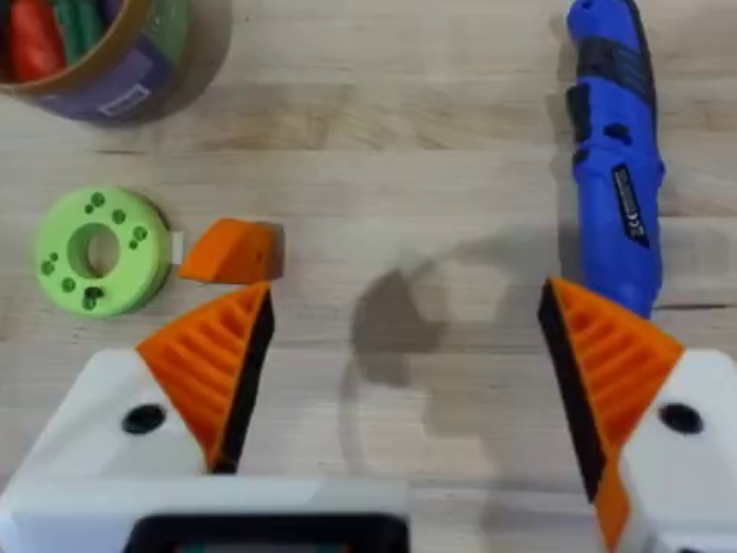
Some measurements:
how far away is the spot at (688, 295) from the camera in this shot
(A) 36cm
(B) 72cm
A
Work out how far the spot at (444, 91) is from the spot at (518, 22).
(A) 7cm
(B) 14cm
A
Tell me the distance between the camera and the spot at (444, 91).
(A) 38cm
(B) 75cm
A
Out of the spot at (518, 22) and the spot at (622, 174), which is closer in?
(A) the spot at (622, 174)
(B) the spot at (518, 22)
A
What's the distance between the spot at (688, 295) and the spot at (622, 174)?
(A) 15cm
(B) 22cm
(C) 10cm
C
